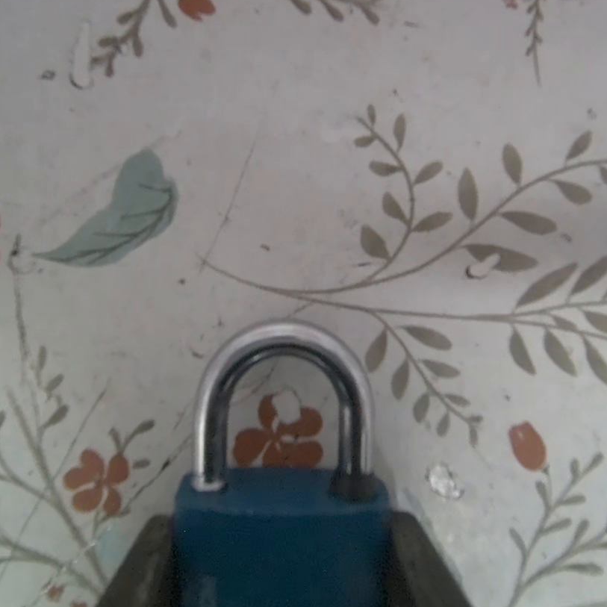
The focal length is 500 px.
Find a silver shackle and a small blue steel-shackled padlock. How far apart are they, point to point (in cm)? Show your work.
Silver shackle: pixel (274, 338), depth: about 9.1 cm
Small blue steel-shackled padlock: pixel (279, 534), depth: about 8.1 cm
Gap in the image plane: about 2.8 cm
Depth gap = 9.1 - 8.1 = 1.0 cm
Total distance = sqrt(gap in the image plane^2 + depth gap^2) = sqrt(2.8^2 + 1.0^2) = 3.0 cm
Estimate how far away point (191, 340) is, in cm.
9.5
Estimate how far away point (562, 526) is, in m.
0.099
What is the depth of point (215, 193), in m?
0.093
